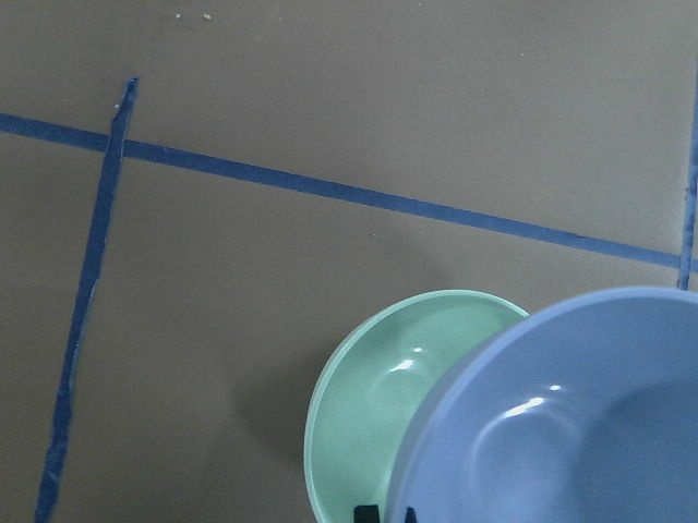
Give the pixel coordinates of the blue bowl. (Use "skip" if it's out of view.) -> (578, 414)
If I'm looking through this camera, how far away is the spot at pixel (681, 64)? (in cm) -> 36.8 cm
Please tell me the depth of the green bowl at (376, 404) as seen from the camera. (in cm)
(Use "skip" if it's out of view.) -> 28.9 cm
